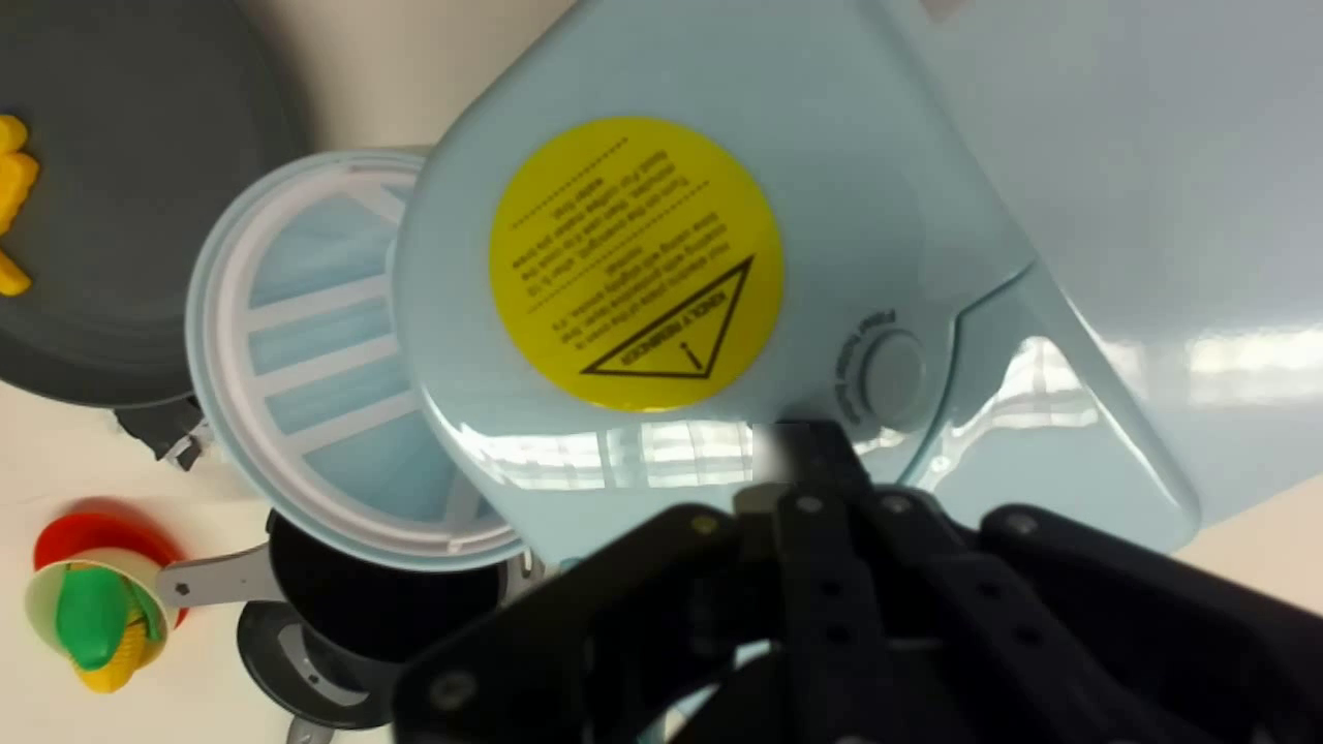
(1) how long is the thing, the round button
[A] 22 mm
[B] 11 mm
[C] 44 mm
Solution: A
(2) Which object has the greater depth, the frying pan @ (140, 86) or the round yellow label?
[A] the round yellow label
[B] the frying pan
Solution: B
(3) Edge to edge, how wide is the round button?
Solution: 13 mm
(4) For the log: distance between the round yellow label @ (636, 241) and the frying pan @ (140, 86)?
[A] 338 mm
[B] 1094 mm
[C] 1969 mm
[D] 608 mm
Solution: A
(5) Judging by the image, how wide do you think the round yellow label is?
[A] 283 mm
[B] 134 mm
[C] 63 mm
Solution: C
